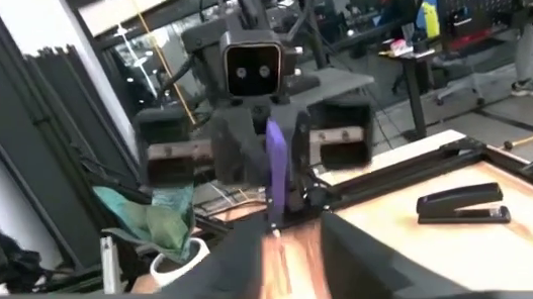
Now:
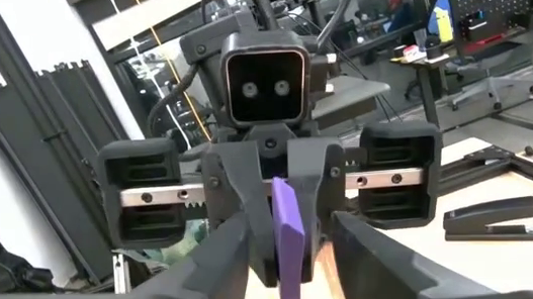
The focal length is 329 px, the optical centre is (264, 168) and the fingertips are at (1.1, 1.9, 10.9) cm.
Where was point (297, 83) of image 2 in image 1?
[275, 68]
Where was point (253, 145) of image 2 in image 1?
[247, 111]
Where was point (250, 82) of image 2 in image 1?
[241, 67]
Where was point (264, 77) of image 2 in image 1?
[251, 63]
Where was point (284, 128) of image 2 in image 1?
[267, 100]
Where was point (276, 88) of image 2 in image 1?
[260, 71]
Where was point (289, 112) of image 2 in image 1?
[270, 89]
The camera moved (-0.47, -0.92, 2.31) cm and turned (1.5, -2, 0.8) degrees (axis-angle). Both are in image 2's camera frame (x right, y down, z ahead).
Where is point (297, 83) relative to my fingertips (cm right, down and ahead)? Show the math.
In image 1: (275, 68)
Lens distortion: small
Corrected for the turn = (275, 68) rotated by (-1.5, 2, -0.8) degrees = (285, 77)
Disparity in x = 285 - 297 = -12 px
Pixels from centre = 285 - 264 = 21 px
Depth = (focal length · move right - pixels from centre · move ahead) / disparity = (329 · (-0.47) - 21 · 2.31) / (-12) = (-154.63 - 48.51) / (-12) = -203.14 / (-12) = 16.9 cm
Right of the camera = (x - centre x) · depth / focal length = (297 - 264) · 16.9 / 329 = 1.7 cm
Down from the camera = (y - centre y) · depth / focal length = (83 - 168) · 16.9 / 329 = -4.4 cm
Offset = (right, down, depth) - fingertips = (1.7, -4.4, 16.9) - (1.1, 1.9, 10.9) = (0.6, -6.3, 6.0) cm
If I closed now, would that point be between the fingertips? no
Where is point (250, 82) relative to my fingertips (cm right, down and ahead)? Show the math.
In image 1: (241, 67)
Lens distortion: small
Corrected for the turn = (241, 67) rotated by (-1.5, 2, -0.8) degrees = (251, 77)
Disparity in y = 77 - 82 = -5 px, too small to triangulate
Estimated depth ≈ 17.2 cm
Right of the camera = (x - centre x) · depth / focal length = (250 - 264) · 17.2 / 329 = -0.7 cm
Down from the camera = (y - centre y) · depth / focal length = (82 - 168) · 17.2 / 329 = -4.5 cm
Offset = (right, down, depth) - fingertips = (-0.7, -4.5, 17.2) - (1.1, 1.9, 10.9) = (-1.8, -6.4, 6.3) cm
If I closed now, would that point be between the fingertips? no
